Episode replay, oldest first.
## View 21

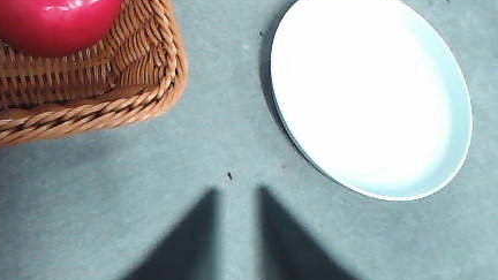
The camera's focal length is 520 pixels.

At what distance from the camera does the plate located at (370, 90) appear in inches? Approximately 17.4 inches.
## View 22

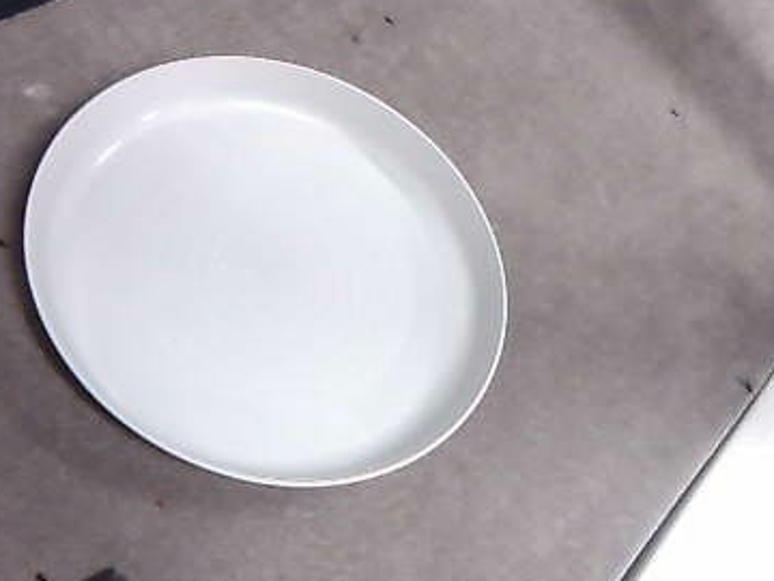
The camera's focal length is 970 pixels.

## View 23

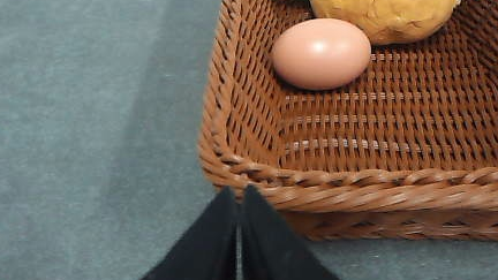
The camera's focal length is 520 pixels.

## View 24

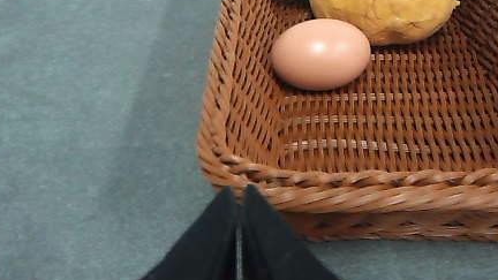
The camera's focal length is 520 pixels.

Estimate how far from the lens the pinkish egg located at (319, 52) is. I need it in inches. Looks like 11.9 inches.
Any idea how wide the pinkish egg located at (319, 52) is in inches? That'd be about 2.3 inches.
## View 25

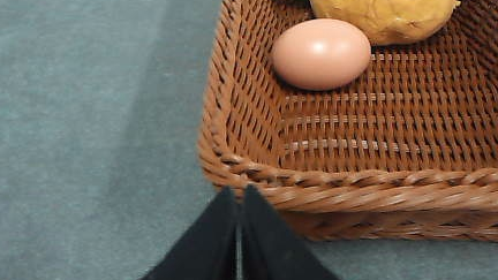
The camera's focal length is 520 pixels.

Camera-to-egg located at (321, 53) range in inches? About 11.9 inches from the camera.
